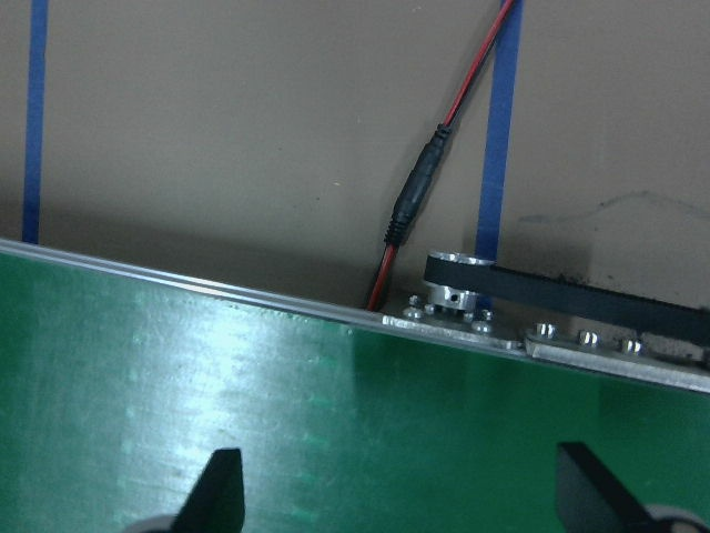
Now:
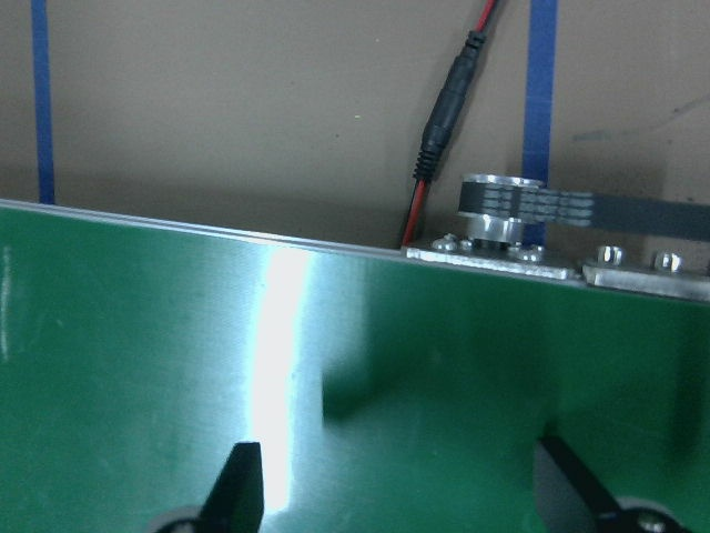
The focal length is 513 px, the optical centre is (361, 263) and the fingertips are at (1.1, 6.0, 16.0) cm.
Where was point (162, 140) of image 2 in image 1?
[152, 187]
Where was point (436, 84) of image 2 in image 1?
[408, 164]
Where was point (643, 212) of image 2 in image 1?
[572, 297]
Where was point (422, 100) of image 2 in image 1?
[394, 175]
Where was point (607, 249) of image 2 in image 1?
[543, 325]
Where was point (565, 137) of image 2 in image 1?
[512, 218]
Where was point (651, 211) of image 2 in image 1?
[578, 297]
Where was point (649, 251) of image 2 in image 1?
[575, 328]
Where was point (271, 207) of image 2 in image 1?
[253, 257]
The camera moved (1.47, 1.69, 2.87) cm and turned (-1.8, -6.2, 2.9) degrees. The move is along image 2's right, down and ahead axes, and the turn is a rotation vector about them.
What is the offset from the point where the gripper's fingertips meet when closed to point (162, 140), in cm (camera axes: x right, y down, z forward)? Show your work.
Same point in image 1: (152, 187)
Lens distortion: small
Corrected for the turn = (152, 187) rotated by (1.8, 6.2, -2.9) degrees = (210, 183)
Disparity in x = 210 - 162 = 48 px
Pixels from centre = 210 - 361 = -151 px
Depth = (focal length · move right - pixels from centre · move ahead) / disparity = (513 · 1.47 - (-151) · 2.87) / 48 = (754.11 - (-433.37)) / 48 = 1187.48 / 48 = 24.7 cm
Right of the camera = (x - centre x) · depth / focal length = (162 - 361) · 24.7 / 513 = -9.6 cm
Down from the camera = (y - centre y) · depth / focal length = (140 - 263) · 24.7 / 513 = -5.9 cm
From the fingertips = (right, down, depth) - fingertips = (-9.6, -5.9, 24.7) - (1.1, 6.0, 16.0) = (-10.7, -11.9, 8.7) cm
Between the fingers? no
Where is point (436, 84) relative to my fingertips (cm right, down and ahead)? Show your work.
Same point in image 1: (408, 164)
Lens distortion: small
Corrected for the turn = (408, 164) rotated by (1.8, 6.2, -2.9) degrees = (460, 142)
Disparity in y = 142 - 84 = 58 px
Pixels from centre = 142 - 263 = -121 px
Depth = (focal length · move down - pixels from centre · move ahead) / disparity = (513 · 1.69 - (-121) · 2.87) / 58 = (866.97 - (-347.27)) / 58 = 1214.24 / 58 = 20.9 cm
Right of the camera = (x - centre x) · depth / focal length = (436 - 361) · 20.9 / 513 = 3.1 cm
Down from the camera = (y - centre y) · depth / focal length = (84 - 263) · 20.9 / 513 = -7.3 cm
From the fingertips = (right, down, depth) - fingertips = (3.1, -7.3, 20.9) - (1.1, 6.0, 16.0) = (2.0, -13.3, 4.9) cm
Between the fingers? no
